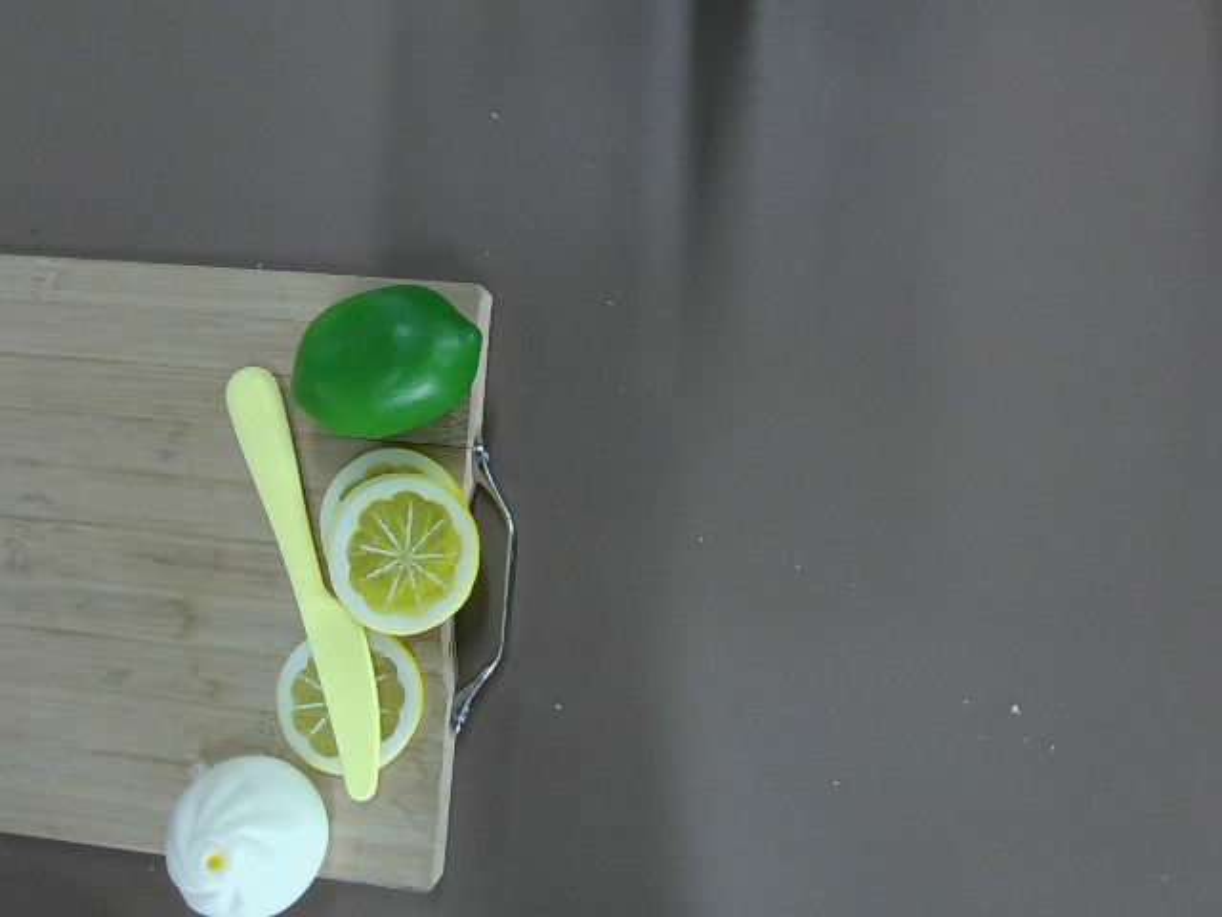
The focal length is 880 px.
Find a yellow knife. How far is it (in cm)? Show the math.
Location: (252, 396)
Opposite edges: (249, 368), (377, 780)
Span in the image = sqrt((377 - 249)^2 + (780 - 368)^2) = 431 px
Physical span: about 16.8 cm
Depth = focal length * physical span / span in the image = 880 * 16.8 / 431 = 34.3 cm
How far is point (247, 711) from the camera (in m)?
0.351
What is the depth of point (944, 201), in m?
0.347
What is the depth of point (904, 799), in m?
0.342
